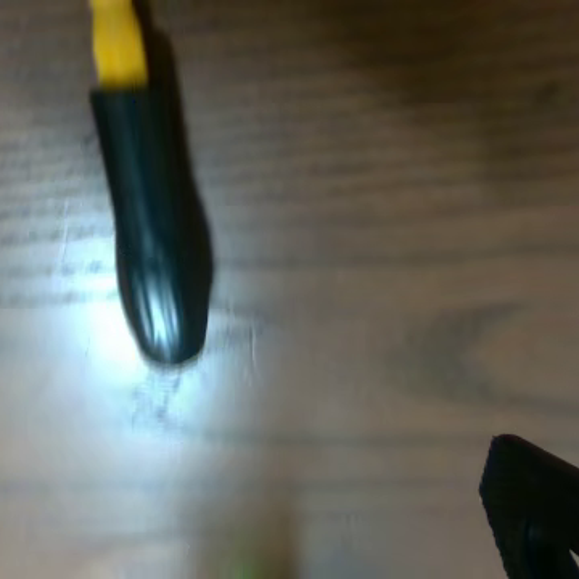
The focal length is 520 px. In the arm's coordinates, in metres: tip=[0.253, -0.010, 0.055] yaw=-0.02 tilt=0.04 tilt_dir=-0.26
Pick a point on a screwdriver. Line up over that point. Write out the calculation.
Screwdriver: at (164, 307)
Where the gripper would land: (222, 304)
Error right in the picture: about -0.015 m
Error up in the picture: about 0.010 m
Picture right, in the arm's axes = (cos(yaw), sin(yaw)) = (cos(-0.02), sin(-0.02)) = (1.000, -0.020)
Picture up, in the arm's axes = (-sin(yaw), cos(yaw)) = (0.020, 1.000)
Move = error right * picture right + error up * picture up = -0.015 * (1.000, -0.020) + 0.010 * (0.020, 1.000) = (-0.015, 0.010) m
New position = tip + move = (0.253, -0.010) + (-0.015, 0.010) = (0.238, 0.000) m
Distance to move = sqrt((-0.015)^2 + 0.010^2) = 0.018 m
Lined up already (within 0.02 m)? 0.018 < 0.02, so yes
